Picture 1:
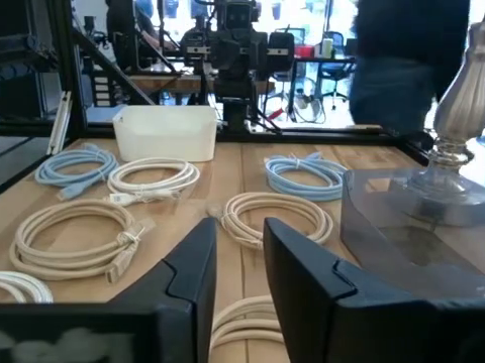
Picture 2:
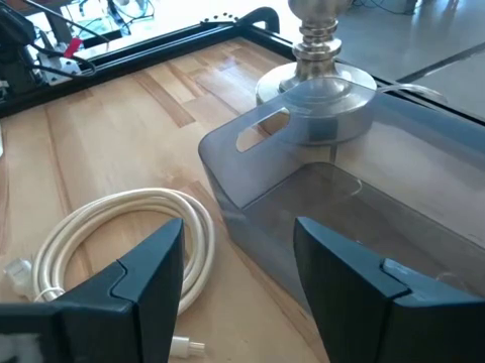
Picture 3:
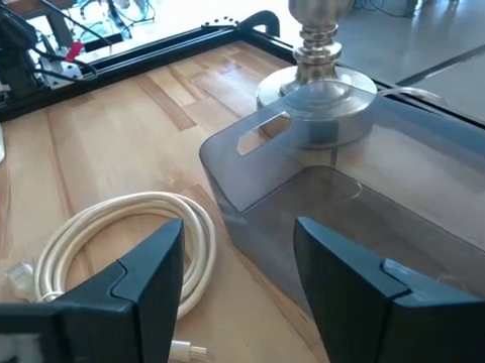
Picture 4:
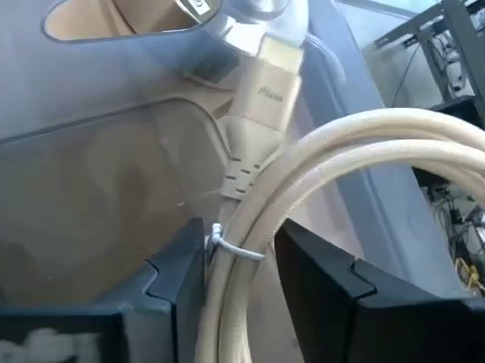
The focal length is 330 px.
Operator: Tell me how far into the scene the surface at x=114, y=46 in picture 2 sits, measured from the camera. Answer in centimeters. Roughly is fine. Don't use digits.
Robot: Fifty-seven centimetres.
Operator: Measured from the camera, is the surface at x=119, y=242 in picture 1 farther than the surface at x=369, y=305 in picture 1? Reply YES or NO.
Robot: YES.
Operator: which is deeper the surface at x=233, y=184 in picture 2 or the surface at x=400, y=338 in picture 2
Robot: The surface at x=233, y=184 in picture 2.
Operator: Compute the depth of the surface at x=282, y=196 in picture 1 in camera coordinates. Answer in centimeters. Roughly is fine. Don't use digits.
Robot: Forty-nine centimetres.
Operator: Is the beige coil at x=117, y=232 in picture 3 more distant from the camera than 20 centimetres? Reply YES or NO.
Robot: YES.
